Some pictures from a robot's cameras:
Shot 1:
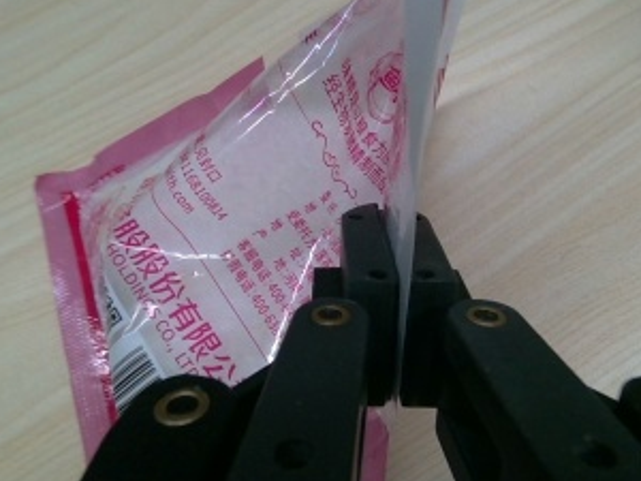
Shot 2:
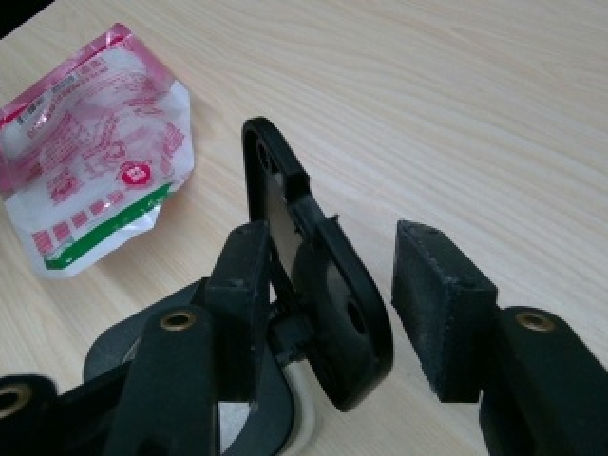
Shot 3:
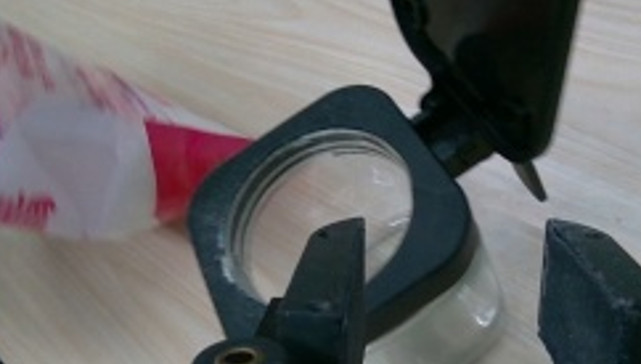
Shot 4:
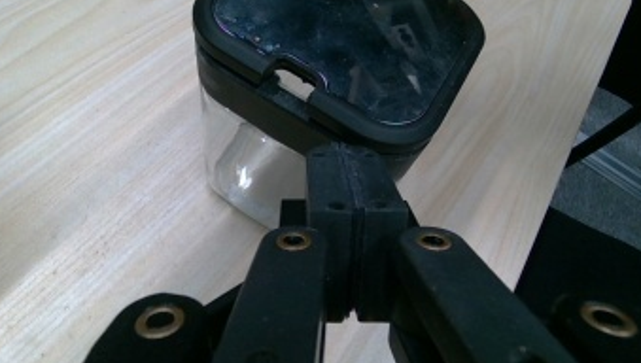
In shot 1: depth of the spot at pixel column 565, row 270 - 6.0 inches
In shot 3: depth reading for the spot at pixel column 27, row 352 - 11.6 inches
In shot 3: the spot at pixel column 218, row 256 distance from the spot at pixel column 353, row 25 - 7.6 inches
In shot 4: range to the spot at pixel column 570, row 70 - 10.8 inches
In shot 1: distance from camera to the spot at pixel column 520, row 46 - 7.3 inches
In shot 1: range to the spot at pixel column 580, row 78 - 7.0 inches
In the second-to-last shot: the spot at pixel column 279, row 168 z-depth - 7.3 inches
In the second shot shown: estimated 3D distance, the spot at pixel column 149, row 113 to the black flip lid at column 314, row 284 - 9.2 inches
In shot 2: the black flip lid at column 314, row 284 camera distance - 4.2 inches
